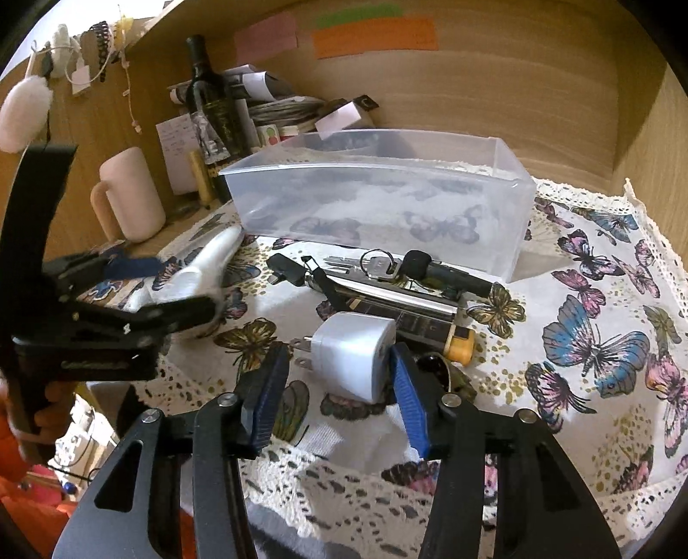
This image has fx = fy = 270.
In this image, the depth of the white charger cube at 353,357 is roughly 104 millimeters.
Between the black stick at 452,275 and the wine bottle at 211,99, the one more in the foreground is the black stick.
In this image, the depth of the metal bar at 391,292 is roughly 160 millimeters.
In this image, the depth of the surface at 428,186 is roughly 153 millimeters.
